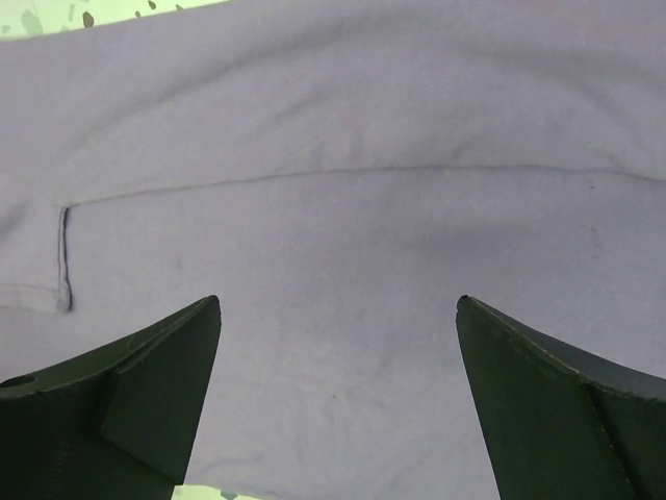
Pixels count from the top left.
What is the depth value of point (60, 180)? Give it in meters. 0.299 m
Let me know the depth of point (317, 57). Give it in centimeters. 23.0 cm
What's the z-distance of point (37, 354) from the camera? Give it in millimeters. 357 mm
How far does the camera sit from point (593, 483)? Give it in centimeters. 7.1 cm
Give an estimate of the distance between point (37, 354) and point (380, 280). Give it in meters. 0.317 m
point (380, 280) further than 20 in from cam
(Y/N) N
